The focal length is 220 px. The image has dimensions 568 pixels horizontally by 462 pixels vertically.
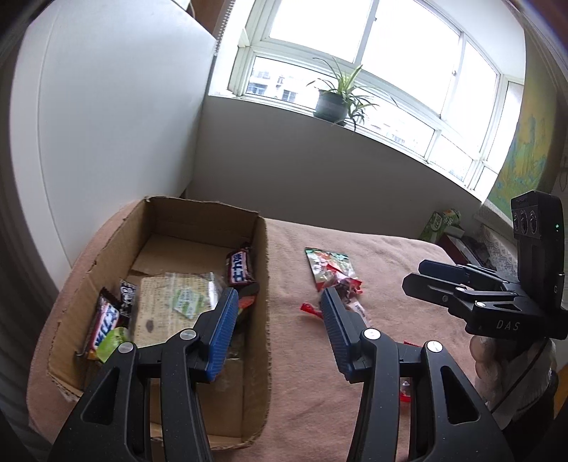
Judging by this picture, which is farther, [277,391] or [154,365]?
[277,391]

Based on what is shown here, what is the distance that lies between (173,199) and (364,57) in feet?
5.352

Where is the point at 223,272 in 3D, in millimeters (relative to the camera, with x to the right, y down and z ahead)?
(-73, 46, 270)

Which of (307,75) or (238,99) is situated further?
(307,75)

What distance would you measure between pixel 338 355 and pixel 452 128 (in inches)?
85.80

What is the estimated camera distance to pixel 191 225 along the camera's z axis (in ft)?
0.941

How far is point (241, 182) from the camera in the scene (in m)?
0.780

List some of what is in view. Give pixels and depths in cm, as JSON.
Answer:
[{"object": "black packet", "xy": [127, 297], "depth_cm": 17.8}, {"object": "green carton", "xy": [438, 224], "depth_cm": 87.1}, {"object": "wrapped bread pack", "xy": [170, 306], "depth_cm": 17.6}, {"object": "green candy", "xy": [111, 342], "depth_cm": 12.1}, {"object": "open cardboard box", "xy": [265, 270], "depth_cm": 21.5}, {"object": "potted plant", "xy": [334, 103], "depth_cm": 68.6}]

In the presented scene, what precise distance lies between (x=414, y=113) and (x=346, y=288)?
5.752 ft

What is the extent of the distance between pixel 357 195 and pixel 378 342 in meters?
0.850

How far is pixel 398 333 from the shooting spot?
260 millimetres

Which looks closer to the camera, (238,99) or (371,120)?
(238,99)

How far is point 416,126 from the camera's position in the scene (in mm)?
1370

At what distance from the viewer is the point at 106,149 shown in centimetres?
21.5

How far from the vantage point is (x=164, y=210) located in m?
0.270

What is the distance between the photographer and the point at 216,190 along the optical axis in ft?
2.600

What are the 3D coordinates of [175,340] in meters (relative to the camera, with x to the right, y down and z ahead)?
(-0.040, 0.040, 0.069)

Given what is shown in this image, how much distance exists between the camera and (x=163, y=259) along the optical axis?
25.4 cm
